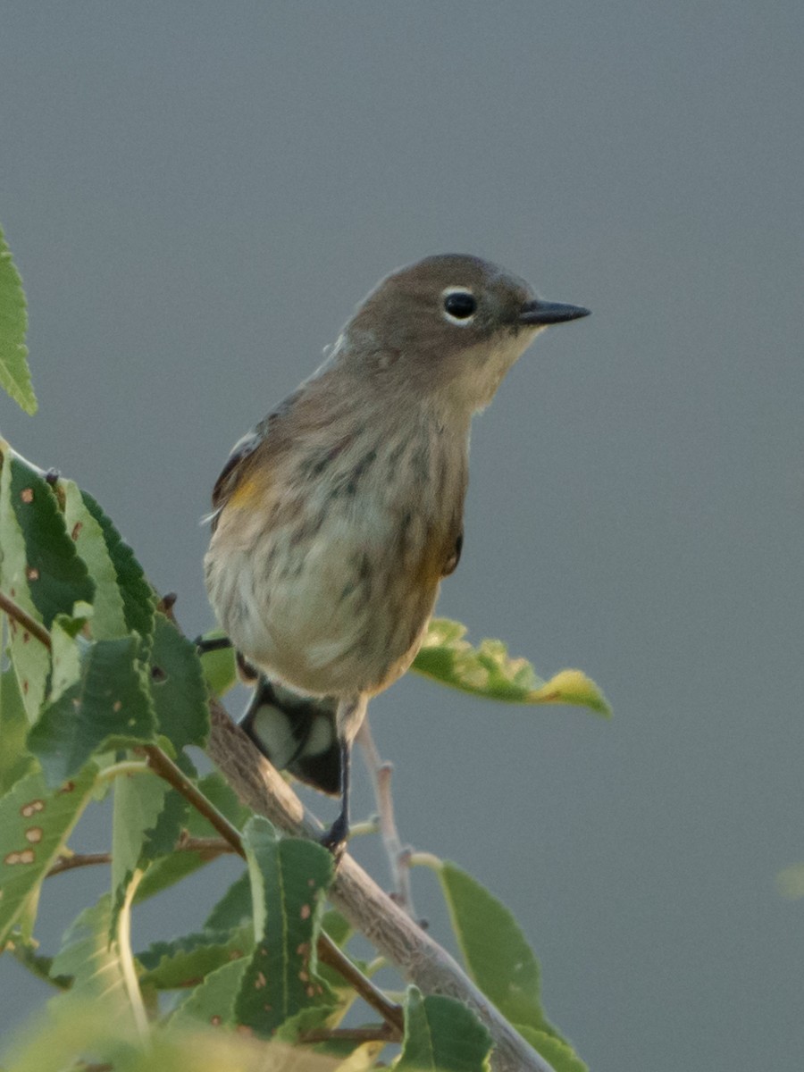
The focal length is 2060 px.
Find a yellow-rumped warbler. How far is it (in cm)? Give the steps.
Pixel: (364, 498)
Edge pixels: (261, 747), (462, 258)
Size in the image = √((462 - 261)² + (747 - 258)²) = 529 px
Physical size ≈ 8.7 cm
Distance from the camera = focal length × physical size / size in the image = 2060 × 8.7 / 529 = 33.9 cm
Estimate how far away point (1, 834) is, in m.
0.23
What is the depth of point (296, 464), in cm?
33.6
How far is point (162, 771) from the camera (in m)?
0.22
